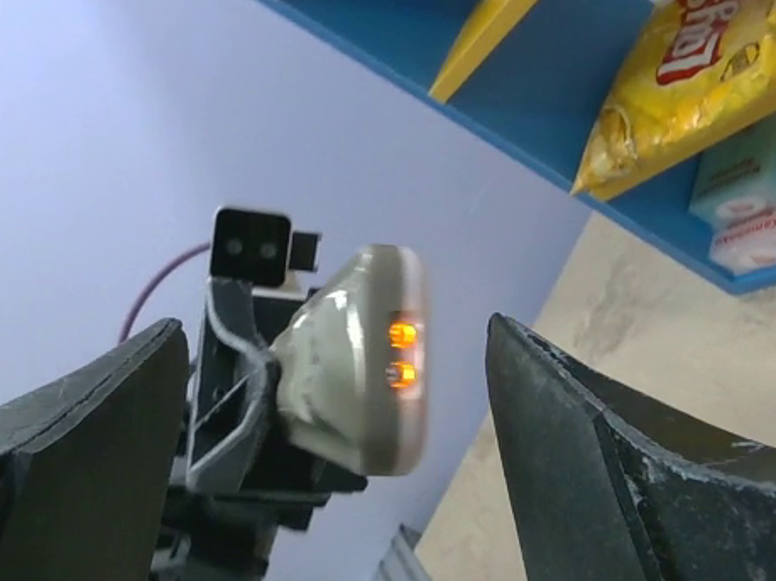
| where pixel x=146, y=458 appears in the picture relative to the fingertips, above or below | below |
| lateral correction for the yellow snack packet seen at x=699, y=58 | 20 centimetres to the right |
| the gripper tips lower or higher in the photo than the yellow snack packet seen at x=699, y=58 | lower |
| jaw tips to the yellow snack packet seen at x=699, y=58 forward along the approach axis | 24 centimetres |
